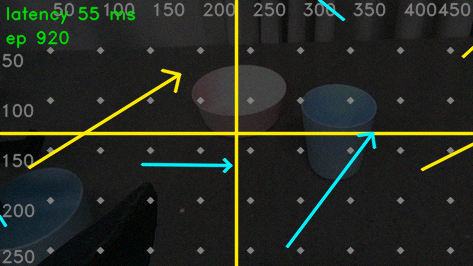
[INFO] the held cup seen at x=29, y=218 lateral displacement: 22.8 cm to the left
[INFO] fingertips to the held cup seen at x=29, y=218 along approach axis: 16.3 cm
